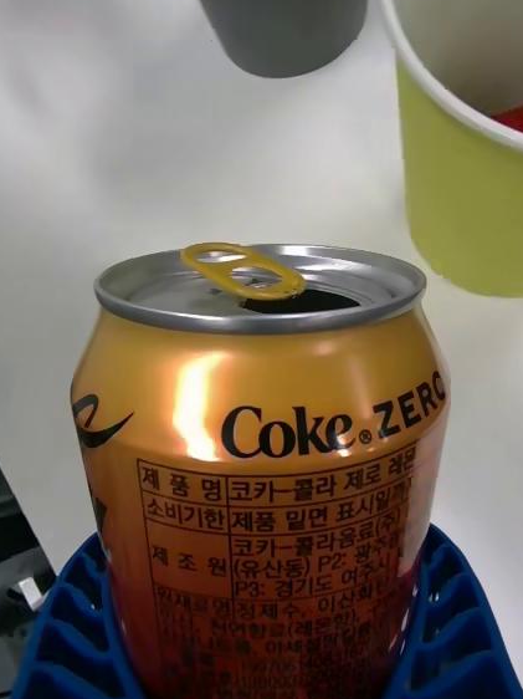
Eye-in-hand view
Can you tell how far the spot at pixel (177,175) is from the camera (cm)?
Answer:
Its depth is about 52.4 centimeters.
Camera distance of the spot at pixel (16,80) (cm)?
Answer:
Looks like 61.0 centimeters.
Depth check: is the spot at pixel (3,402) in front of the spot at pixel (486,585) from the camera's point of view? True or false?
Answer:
False
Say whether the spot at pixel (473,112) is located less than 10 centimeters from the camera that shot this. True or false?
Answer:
False
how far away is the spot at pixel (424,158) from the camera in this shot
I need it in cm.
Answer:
28.6 centimeters, roughly.
